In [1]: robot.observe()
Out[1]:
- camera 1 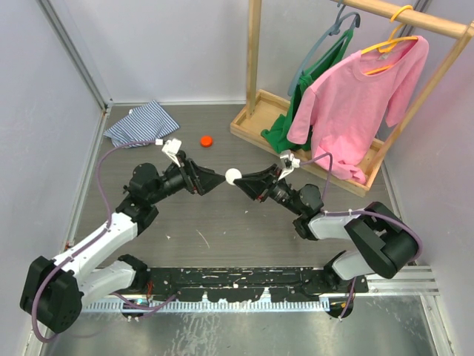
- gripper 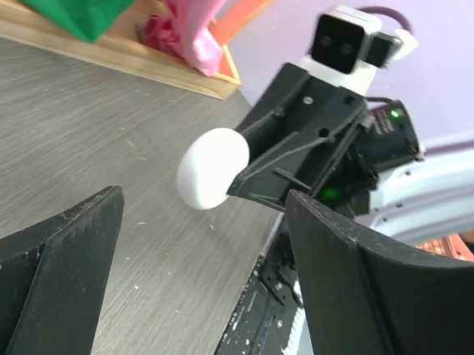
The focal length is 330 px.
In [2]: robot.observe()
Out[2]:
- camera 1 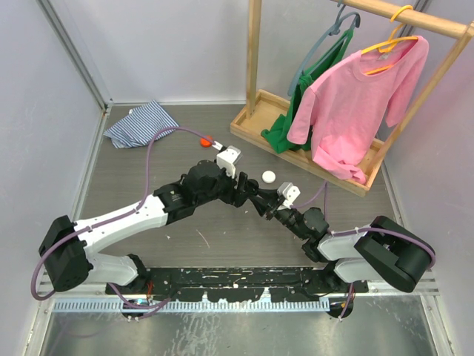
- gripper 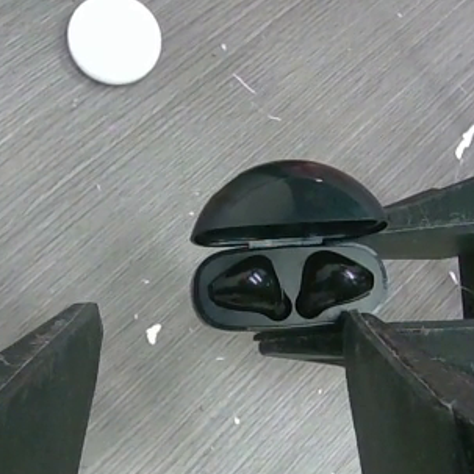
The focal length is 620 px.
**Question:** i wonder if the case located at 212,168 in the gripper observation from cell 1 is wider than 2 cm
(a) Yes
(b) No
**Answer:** a

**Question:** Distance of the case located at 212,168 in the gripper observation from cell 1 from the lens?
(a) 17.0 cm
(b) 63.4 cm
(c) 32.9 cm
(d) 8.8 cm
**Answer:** a

